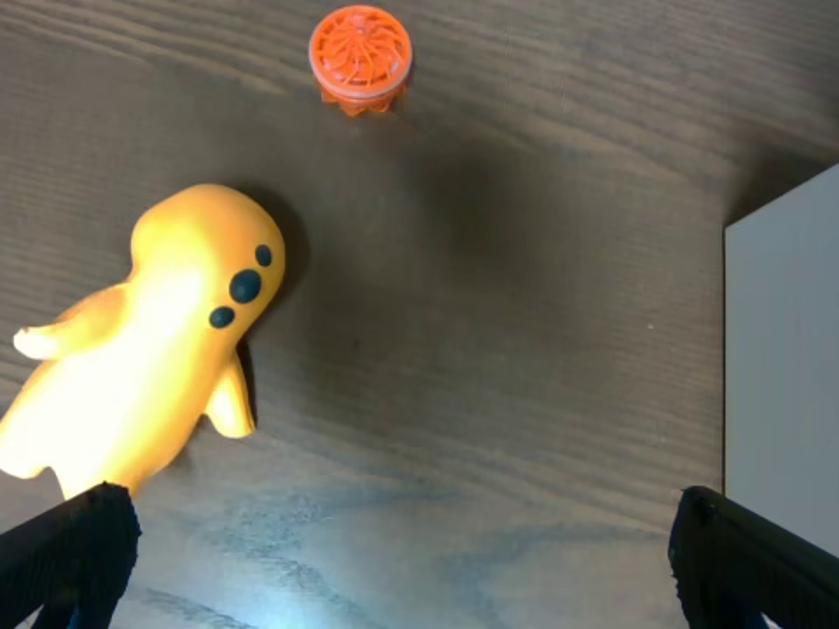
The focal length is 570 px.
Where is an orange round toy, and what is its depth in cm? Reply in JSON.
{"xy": [359, 41], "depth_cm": 28.3}
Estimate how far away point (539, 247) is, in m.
0.292
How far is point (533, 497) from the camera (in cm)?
26.7
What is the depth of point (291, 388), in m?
0.270
